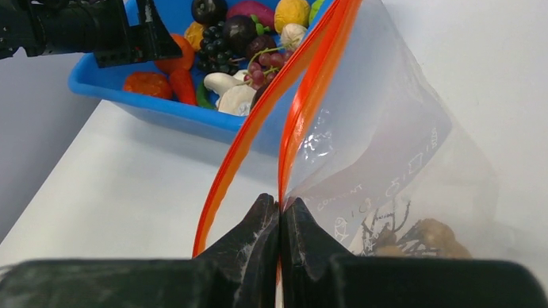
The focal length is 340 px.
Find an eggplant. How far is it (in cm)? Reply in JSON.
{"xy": [208, 5], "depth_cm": 59.3}
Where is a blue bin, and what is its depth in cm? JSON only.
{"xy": [180, 112], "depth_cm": 36.8}
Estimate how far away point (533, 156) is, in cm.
34.0
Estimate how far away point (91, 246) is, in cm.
50.2
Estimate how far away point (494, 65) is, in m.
0.405
